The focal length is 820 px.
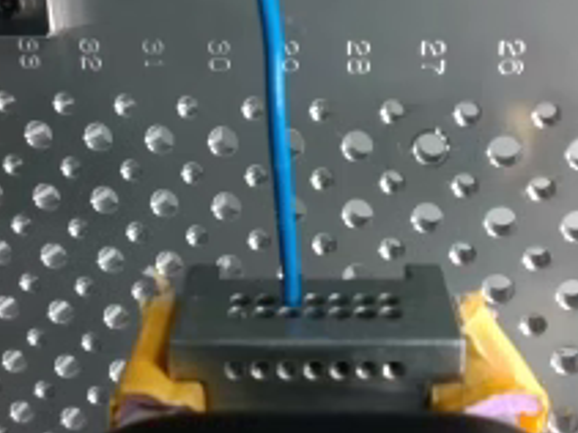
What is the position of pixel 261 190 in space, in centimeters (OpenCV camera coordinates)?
(-0.8, -0.8, 24.2)

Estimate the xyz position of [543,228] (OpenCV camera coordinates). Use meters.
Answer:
(0.069, 0.003, 0.224)

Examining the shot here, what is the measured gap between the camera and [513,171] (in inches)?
8.70

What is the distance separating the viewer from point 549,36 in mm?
208

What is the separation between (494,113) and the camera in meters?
0.218

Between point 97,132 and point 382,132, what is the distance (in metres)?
0.087

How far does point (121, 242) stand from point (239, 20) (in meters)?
0.080

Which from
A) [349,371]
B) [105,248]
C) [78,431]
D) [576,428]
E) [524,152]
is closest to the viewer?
[349,371]

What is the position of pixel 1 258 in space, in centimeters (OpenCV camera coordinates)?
(-9.5, 1.4, 27.5)

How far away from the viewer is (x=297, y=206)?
24.1 centimetres

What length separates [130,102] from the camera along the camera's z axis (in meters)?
0.245

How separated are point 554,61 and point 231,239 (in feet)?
0.345

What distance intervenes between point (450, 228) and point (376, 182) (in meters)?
0.024

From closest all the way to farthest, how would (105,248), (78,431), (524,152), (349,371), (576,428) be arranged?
(349,371), (524,152), (576,428), (105,248), (78,431)

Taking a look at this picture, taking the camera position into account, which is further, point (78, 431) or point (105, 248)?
point (78, 431)

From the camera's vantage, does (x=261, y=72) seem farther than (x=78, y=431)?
No

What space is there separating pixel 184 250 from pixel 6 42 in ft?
0.268

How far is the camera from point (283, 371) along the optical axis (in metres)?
0.111

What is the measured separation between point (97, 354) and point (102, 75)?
0.094m

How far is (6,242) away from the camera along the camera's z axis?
27.1 cm

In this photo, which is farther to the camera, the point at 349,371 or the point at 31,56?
the point at 31,56

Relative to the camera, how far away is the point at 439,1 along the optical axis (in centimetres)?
21.2

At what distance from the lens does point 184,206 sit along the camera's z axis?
250 millimetres
